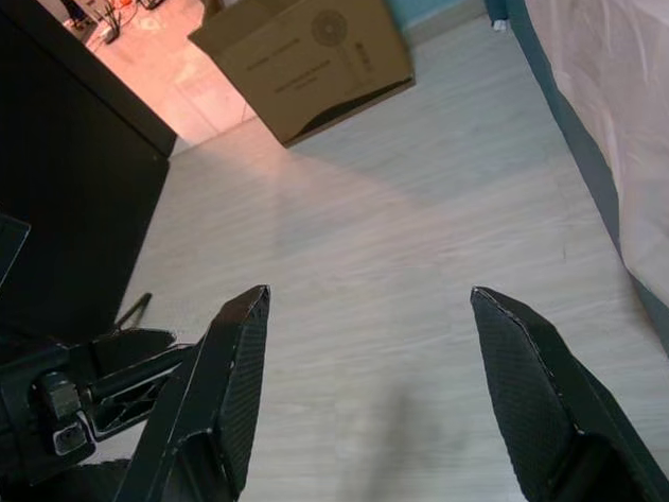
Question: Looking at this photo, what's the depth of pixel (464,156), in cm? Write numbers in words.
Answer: ninety-five centimetres

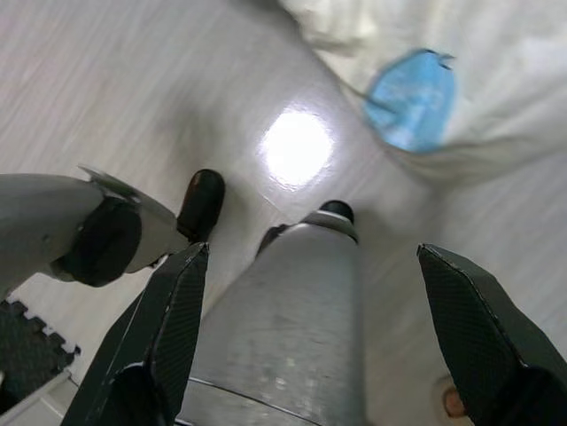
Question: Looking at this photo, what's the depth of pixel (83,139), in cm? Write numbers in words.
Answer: seventy-four centimetres

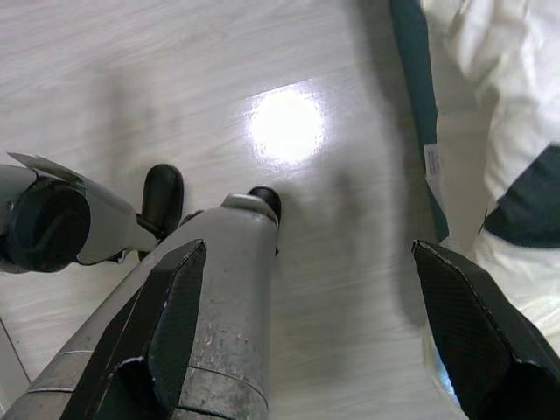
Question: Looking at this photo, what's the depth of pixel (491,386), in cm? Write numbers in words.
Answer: seven centimetres

